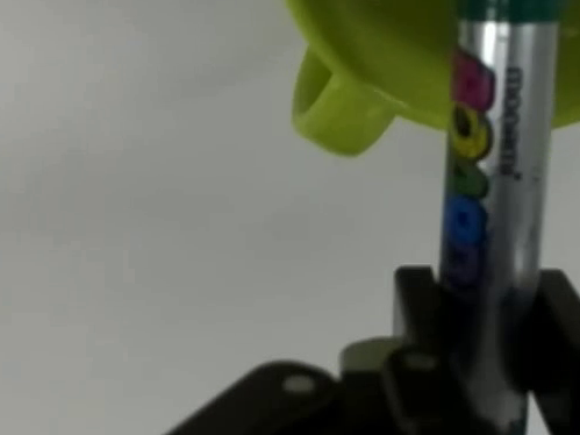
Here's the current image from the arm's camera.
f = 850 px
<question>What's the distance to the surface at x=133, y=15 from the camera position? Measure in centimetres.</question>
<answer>approx. 27.5 cm</answer>
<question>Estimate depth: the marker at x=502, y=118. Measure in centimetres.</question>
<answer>approx. 14.1 cm</answer>
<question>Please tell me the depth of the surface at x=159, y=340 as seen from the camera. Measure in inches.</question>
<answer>approx. 15.1 in</answer>
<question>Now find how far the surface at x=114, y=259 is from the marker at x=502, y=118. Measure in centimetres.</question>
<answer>approx. 23.8 cm</answer>
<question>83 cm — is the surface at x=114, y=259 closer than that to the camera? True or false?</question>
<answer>true</answer>
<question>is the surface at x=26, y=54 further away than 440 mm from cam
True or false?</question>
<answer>false</answer>
